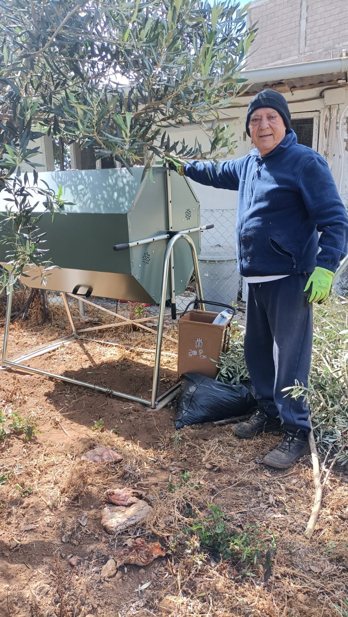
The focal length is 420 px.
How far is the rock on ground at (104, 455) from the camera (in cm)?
260.7
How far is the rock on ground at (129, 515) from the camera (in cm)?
208.6
